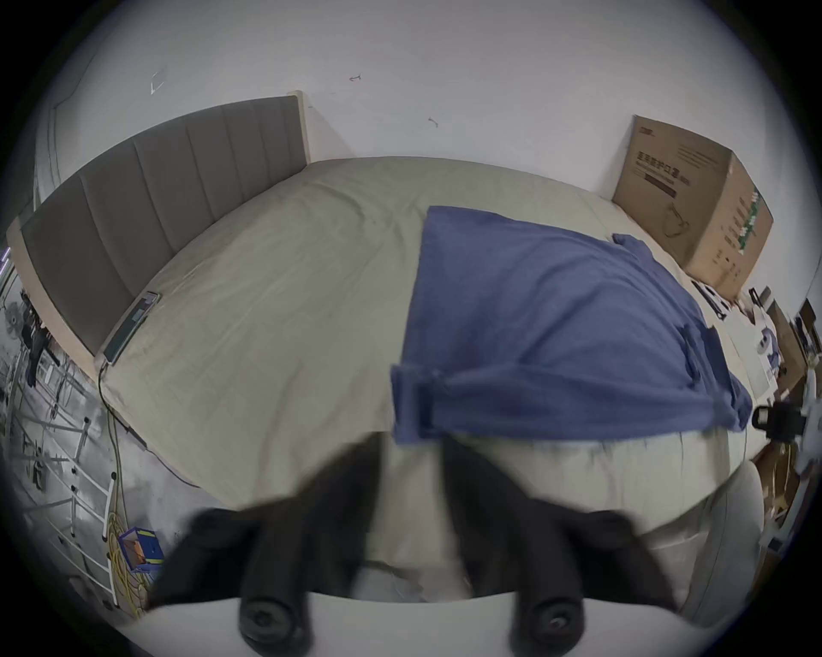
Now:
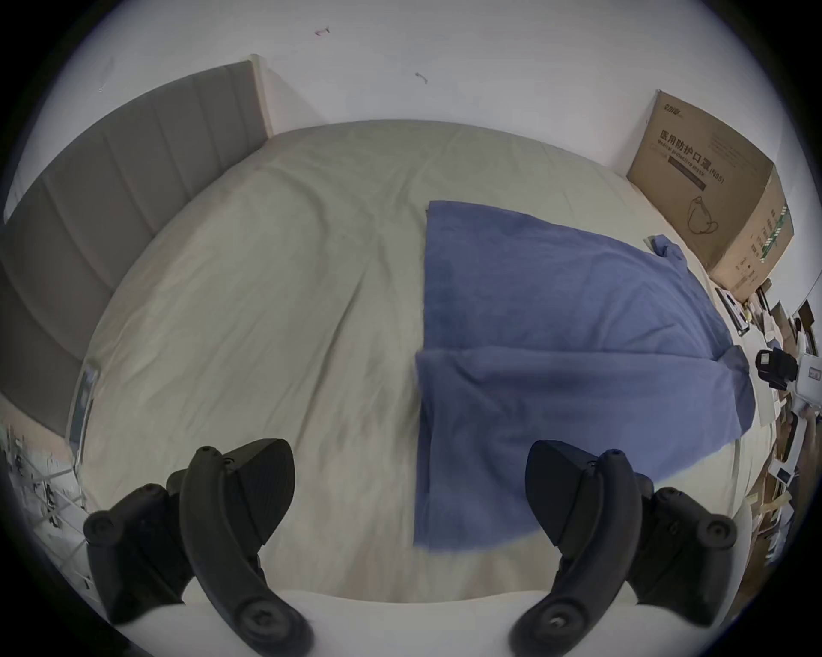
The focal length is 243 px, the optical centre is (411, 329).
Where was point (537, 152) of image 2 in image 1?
[524, 180]
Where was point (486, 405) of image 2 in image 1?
[455, 293]
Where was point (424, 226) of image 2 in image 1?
[424, 220]
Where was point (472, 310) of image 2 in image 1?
[450, 254]
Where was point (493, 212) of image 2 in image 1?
[473, 212]
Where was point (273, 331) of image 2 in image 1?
[327, 260]
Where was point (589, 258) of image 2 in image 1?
[543, 238]
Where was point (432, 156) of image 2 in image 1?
[436, 181]
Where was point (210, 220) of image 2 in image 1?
[270, 212]
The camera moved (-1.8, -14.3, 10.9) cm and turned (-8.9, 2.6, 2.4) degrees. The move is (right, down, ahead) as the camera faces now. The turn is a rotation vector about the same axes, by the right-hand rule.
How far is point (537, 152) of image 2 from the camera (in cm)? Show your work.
In image 1: (524, 180)
Lens distortion: too large to triangulate
Depth ≈ 51.3 cm
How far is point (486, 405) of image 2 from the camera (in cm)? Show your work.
In image 1: (455, 293)
Lens distortion: small
With the camera's turn undone = (455, 293) rotated by (8.9, -2.6, -2.4) degrees = (443, 252)
Shift in y = 252 - 405 = -153 px
Pixels from centre = 252 - 329 = -77 px
Depth = (focal length * move down - pixels from centre * move ahead) / shift = (243 * (-14.3) - (-77) * 10.9) / (-153) = (-3474.9 - (-839.3)) / (-153) = -2635.6 / (-153) = 17.2 cm
